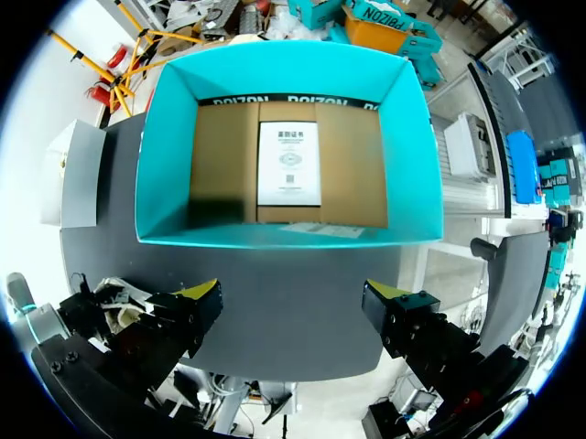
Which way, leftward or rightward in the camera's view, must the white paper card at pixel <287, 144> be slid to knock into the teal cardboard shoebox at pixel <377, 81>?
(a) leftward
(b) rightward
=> (b)
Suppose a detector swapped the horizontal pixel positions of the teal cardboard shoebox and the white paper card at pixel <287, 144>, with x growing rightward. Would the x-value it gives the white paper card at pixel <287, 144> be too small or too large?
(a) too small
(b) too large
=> (b)
